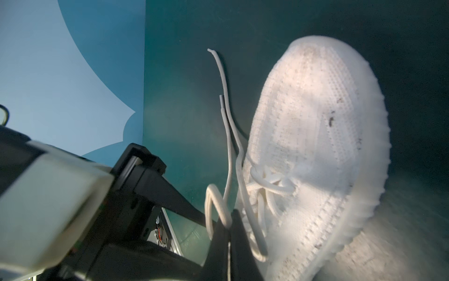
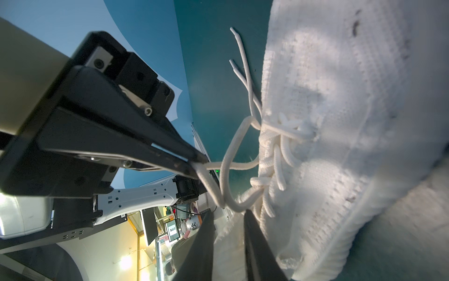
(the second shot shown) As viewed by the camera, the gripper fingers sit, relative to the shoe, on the left.
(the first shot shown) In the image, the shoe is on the right.
